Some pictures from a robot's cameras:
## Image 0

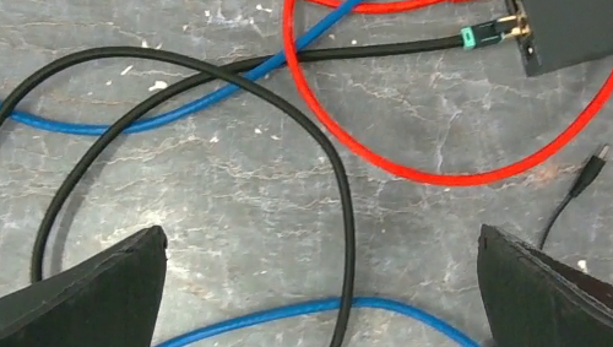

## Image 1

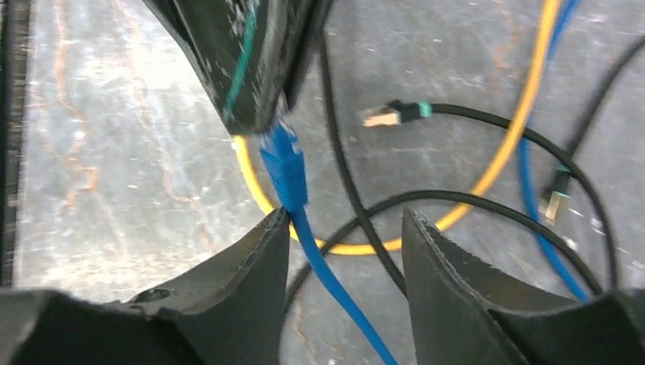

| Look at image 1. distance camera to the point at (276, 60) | 4.0 inches |
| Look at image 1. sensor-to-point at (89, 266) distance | 10.2 inches |
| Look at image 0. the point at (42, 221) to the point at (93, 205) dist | 1.3 inches |
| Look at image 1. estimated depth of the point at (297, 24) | 3.9 inches |
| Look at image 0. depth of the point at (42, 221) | 12.4 inches |
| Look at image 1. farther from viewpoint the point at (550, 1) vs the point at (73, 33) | The point at (73, 33) |
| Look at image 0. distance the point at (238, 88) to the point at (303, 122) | 2.1 inches |
